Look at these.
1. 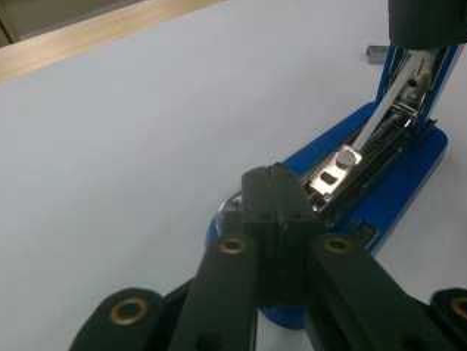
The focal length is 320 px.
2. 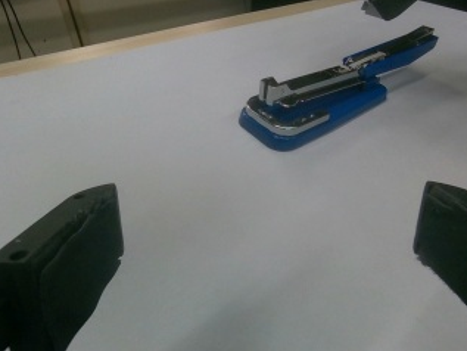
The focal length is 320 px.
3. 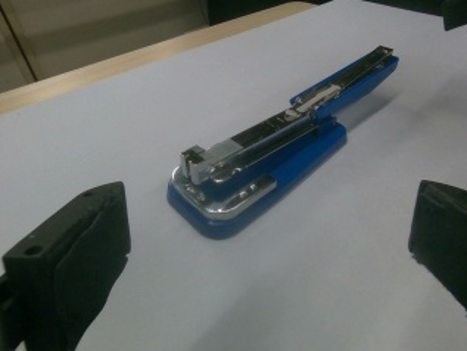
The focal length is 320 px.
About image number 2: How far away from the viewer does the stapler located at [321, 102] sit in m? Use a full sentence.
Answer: The distance from the camera to the stapler located at [321, 102] comes out to 0.247 m.
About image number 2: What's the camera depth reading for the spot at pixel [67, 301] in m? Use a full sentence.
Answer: The spot at pixel [67, 301] is at a depth of 0.065 m.
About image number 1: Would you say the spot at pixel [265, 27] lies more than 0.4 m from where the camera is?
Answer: No
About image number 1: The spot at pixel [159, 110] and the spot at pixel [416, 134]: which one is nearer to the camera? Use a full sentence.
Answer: Comparing the spot at pixel [159, 110] with the spot at pixel [416, 134], the nearer to the camera is the spot at pixel [416, 134].
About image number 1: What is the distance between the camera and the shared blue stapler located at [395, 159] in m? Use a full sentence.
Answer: As far as I can tell, the shared blue stapler located at [395, 159] is 0.144 m from the camera.
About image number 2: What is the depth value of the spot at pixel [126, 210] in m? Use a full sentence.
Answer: From the lens, the spot at pixel [126, 210] is about 0.186 m away.
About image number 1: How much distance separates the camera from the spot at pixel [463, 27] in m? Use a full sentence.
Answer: From the lens, the spot at pixel [463, 27] is about 0.088 m away.
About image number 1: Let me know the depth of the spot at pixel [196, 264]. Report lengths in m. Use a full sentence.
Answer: The camera is separated from the spot at pixel [196, 264] by 0.131 m.
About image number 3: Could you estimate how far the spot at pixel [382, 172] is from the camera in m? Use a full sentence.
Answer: From the lens, the spot at pixel [382, 172] is about 0.214 m away.
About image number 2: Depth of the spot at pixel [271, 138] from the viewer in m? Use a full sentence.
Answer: The spot at pixel [271, 138] lies at roughly 0.227 m from the camera.
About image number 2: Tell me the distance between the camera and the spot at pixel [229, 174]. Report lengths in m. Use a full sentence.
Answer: The camera is separated from the spot at pixel [229, 174] by 0.210 m.
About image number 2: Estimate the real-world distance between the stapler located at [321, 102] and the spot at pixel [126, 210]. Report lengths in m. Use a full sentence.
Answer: distance from the stapler located at [321, 102] to the spot at pixel [126, 210] is roughly 0.164 m
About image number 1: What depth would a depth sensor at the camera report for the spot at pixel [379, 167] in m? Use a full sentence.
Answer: The depth at the spot at pixel [379, 167] is 0.135 m.
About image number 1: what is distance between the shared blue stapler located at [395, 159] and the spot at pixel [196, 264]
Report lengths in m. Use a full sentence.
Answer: The 3D distance between the shared blue stapler located at [395, 159] and the spot at pixel [196, 264] comes to 0.099 m.
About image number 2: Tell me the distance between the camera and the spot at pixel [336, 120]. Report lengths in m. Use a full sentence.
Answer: The distance from the camera to the spot at pixel [336, 120] is 0.244 m.
